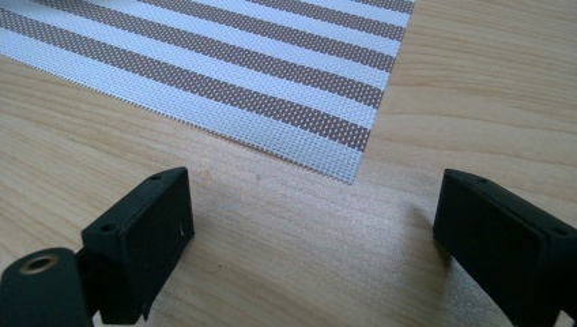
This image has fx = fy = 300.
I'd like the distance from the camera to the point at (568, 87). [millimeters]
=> Approx. 133 mm.
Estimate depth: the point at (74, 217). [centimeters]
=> Approx. 10.3 cm.
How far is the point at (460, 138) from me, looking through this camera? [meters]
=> Approx. 0.120 m.
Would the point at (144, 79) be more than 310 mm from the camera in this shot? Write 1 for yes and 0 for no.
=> 0
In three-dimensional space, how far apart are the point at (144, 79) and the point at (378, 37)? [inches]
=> Approx. 4.5 in.
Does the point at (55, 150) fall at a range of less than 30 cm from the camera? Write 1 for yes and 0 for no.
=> 1
